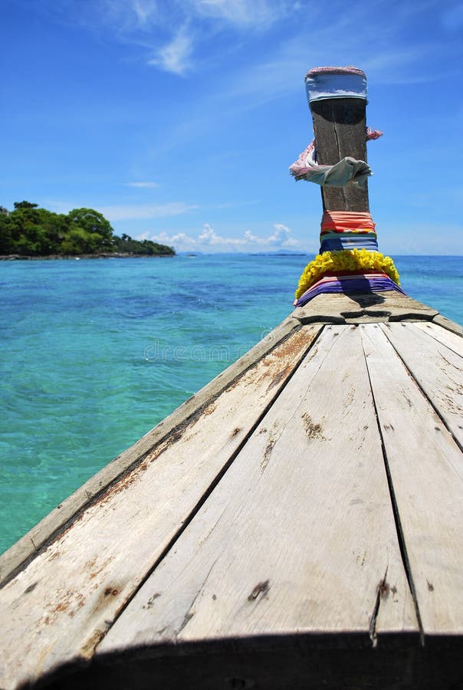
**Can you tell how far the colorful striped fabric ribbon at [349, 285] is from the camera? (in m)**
Approximately 1.827 m.

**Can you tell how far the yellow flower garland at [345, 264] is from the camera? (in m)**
Approximately 1.848 m.

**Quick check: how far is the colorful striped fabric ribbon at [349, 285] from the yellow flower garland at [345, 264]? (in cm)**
7.0 cm

